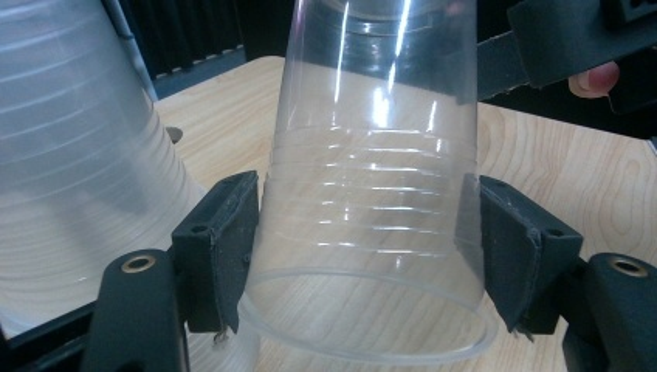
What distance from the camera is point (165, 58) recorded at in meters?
2.074

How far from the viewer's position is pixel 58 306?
91 mm

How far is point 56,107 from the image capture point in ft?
0.235

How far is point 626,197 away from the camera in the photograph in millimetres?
251

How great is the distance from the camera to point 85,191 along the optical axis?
8.1cm

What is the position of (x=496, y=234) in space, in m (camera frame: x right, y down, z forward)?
(0.043, 0.012, 0.086)

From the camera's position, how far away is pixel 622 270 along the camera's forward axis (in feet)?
0.211

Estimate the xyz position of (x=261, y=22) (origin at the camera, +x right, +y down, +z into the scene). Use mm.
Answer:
(-252, -612, 1250)

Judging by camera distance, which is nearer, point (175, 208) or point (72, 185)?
point (72, 185)

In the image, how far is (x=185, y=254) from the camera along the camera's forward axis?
0.232 ft

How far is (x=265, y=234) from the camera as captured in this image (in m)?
0.093

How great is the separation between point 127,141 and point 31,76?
2.4cm

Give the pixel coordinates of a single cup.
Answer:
(371,216)

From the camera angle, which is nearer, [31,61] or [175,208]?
[31,61]

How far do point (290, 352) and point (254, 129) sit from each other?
24.1 centimetres

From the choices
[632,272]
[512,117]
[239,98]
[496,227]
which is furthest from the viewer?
[239,98]

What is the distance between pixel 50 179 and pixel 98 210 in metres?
0.013

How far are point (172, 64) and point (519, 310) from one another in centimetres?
242.9
